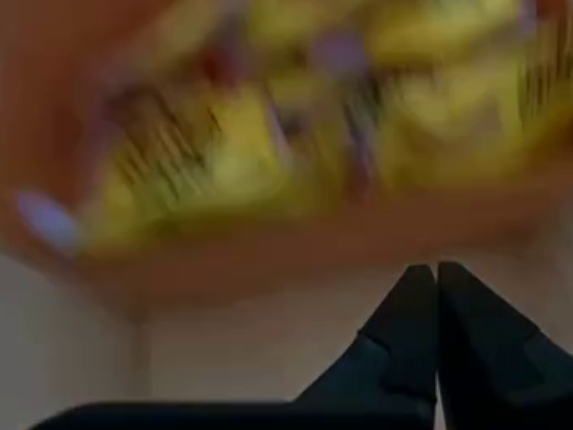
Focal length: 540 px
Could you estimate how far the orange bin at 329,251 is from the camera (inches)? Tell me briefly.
Estimated at 7.2 inches.
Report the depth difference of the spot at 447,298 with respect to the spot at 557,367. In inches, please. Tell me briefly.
Estimated 0.9 inches.
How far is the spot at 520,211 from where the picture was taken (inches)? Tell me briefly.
Somewhere near 7.0 inches.
